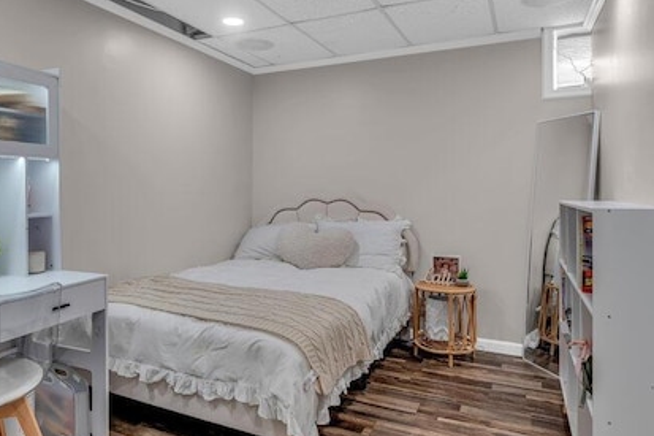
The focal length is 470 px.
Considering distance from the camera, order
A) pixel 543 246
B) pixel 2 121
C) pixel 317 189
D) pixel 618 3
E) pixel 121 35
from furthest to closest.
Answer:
pixel 317 189 > pixel 543 246 > pixel 121 35 > pixel 618 3 > pixel 2 121

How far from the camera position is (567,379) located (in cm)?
274

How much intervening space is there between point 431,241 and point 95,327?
2725 mm

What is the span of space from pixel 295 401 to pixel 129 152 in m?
2.12

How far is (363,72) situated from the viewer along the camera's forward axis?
167 inches

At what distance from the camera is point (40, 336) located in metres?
2.36

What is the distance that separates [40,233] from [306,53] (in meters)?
2.66

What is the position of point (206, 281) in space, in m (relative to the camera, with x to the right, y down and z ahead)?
(-0.85, 0.44, 3.24)

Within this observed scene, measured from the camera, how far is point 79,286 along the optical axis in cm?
216

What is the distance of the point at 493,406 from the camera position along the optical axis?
296 centimetres

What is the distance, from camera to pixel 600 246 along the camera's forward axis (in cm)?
171

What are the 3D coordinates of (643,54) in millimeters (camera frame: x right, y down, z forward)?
(1372, -715, 2121)

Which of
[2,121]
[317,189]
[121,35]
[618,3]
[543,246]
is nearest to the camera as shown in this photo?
[2,121]

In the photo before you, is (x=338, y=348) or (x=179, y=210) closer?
(x=338, y=348)

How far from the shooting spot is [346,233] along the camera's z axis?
12.8ft

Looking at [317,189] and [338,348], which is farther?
[317,189]

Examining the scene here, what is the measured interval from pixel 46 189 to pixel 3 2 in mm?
1028

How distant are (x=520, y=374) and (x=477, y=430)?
3.17ft

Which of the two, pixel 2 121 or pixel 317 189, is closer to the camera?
pixel 2 121

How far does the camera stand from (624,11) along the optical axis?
8.02 feet

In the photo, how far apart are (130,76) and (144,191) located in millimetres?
821

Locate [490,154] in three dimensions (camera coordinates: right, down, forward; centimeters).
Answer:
(130, -52, 386)

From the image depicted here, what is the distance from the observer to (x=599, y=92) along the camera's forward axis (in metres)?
3.17
